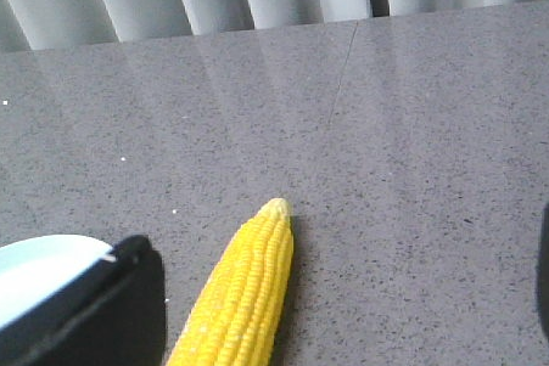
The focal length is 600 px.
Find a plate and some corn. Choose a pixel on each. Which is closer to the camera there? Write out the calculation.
Plate: pixel (5, 275), depth ≈ 44.1 cm
Corn: pixel (234, 322), depth ≈ 32.4 cm
Comparison: 32.4 < 44.1
Closer: corn
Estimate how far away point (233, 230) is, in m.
0.453
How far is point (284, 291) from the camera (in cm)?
36.9
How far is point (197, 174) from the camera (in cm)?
52.1
